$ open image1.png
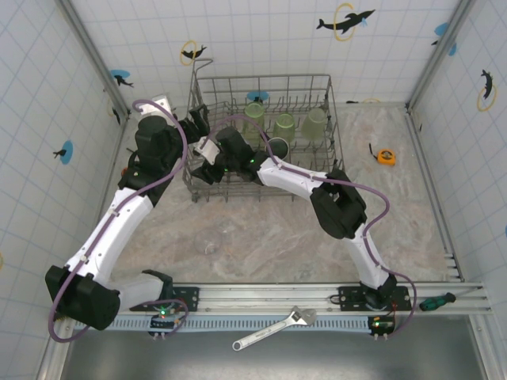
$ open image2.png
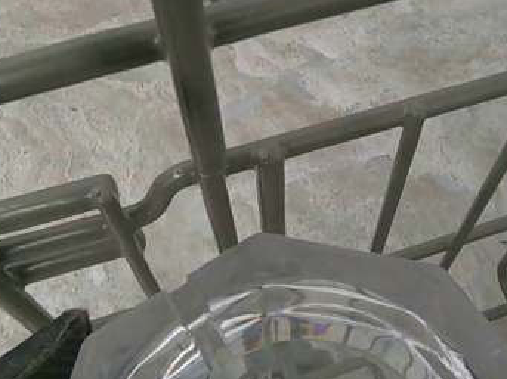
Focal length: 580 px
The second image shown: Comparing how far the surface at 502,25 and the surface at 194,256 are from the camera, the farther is the surface at 502,25.
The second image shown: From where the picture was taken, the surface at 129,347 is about 0.097 m away.
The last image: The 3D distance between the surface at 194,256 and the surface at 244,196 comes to 0.037 m.
